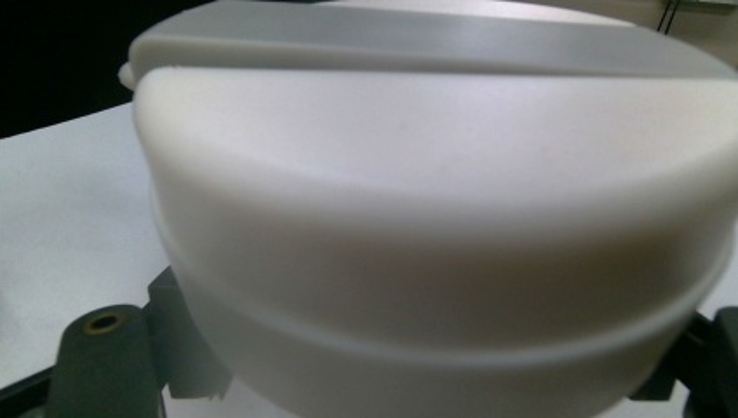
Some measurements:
- the surface at [117, 368]–the surface at [18, 185] distance: 298 millimetres.
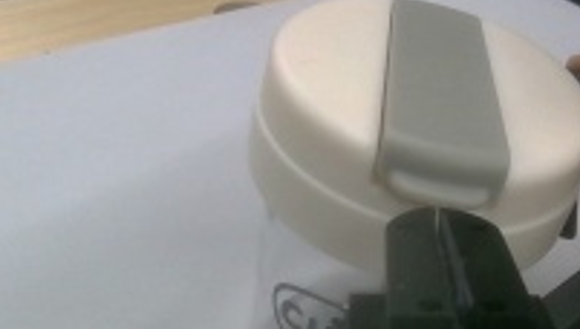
- the surface at [1, 154]–the surface at [139, 56] distance: 102 millimetres.
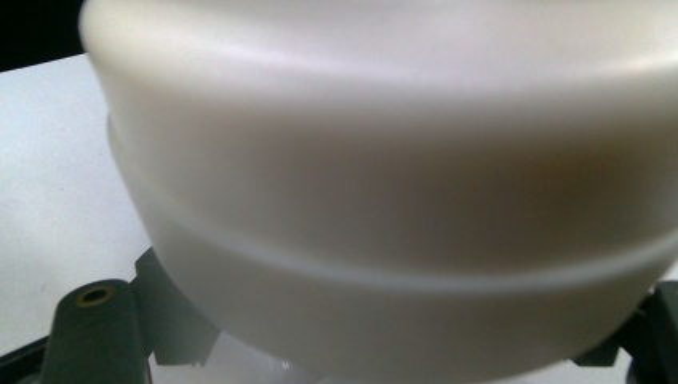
- the surface at [239, 356]–the surface at [114, 220] distance: 104 millimetres.
